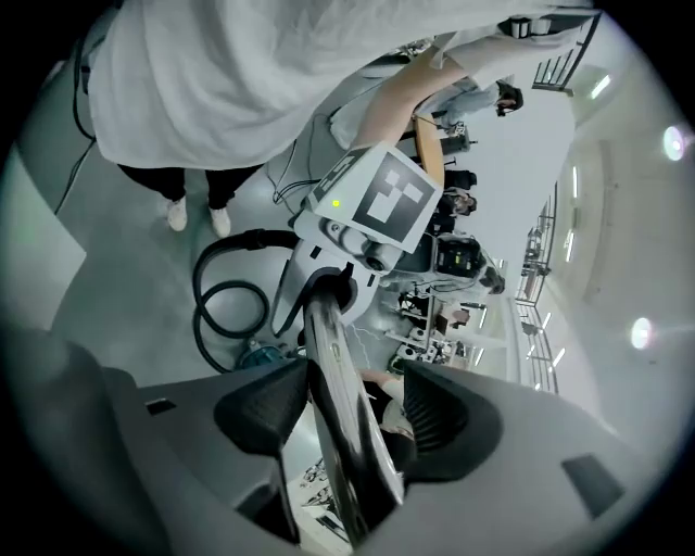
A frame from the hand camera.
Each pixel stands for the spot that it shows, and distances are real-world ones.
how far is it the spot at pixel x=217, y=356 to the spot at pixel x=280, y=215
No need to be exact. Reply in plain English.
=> Roughly 1.10 metres.
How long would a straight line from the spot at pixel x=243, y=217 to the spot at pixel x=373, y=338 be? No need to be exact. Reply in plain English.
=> I get 2.29 metres.
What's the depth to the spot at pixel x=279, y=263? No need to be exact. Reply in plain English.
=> About 1.16 metres from the camera.
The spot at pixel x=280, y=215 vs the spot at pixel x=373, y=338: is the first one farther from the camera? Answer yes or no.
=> no
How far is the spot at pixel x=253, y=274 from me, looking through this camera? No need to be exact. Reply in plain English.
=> Looks like 1.02 metres.
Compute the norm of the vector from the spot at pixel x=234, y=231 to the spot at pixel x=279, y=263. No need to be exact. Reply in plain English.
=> It comes to 0.39 metres.
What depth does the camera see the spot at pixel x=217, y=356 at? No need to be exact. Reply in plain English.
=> About 0.87 metres.
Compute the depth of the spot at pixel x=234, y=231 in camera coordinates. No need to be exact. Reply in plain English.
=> I'd estimate 0.89 metres.
